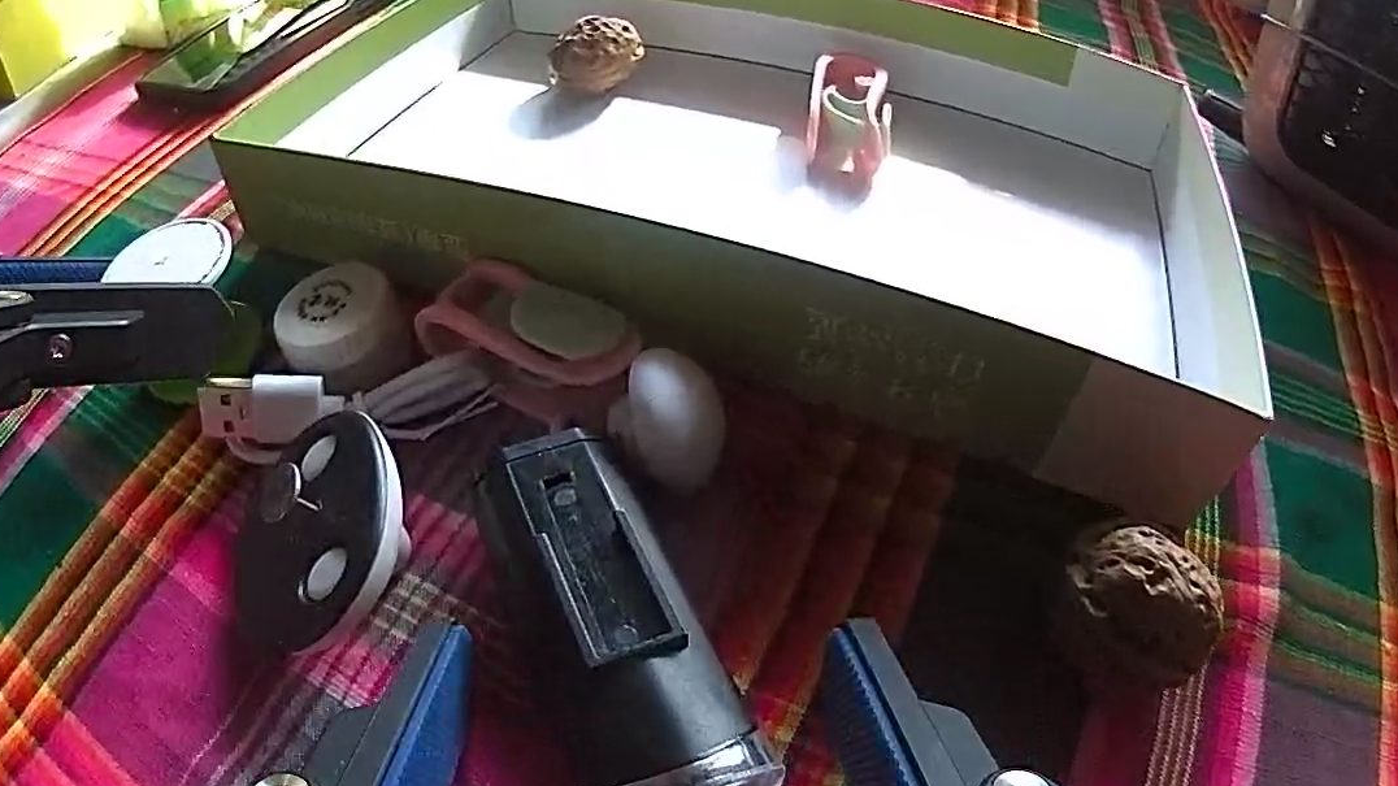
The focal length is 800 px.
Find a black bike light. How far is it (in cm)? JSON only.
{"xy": [664, 751], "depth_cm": 9.6}
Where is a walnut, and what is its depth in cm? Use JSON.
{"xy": [593, 59], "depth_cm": 22.1}
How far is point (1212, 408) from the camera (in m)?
0.111
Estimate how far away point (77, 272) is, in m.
0.148
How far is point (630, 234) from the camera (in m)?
0.140
